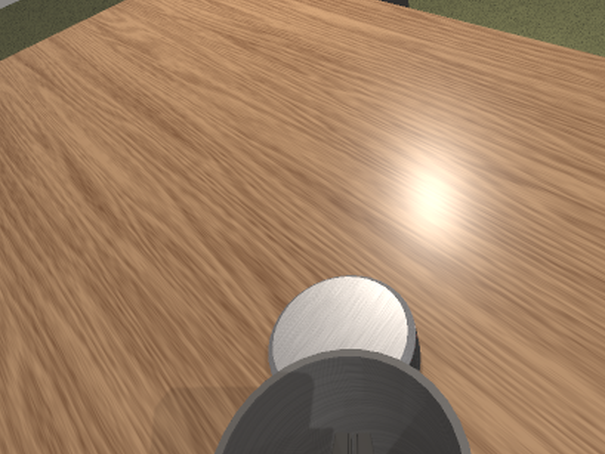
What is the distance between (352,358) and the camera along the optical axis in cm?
18.7

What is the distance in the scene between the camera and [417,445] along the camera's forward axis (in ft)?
0.686

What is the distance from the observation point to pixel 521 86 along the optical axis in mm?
427

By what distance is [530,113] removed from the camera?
400mm

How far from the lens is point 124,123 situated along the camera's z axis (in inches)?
22.67

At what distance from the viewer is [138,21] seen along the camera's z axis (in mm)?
788

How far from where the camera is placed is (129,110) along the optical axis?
59.5 centimetres

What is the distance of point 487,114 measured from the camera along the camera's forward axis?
41.4cm
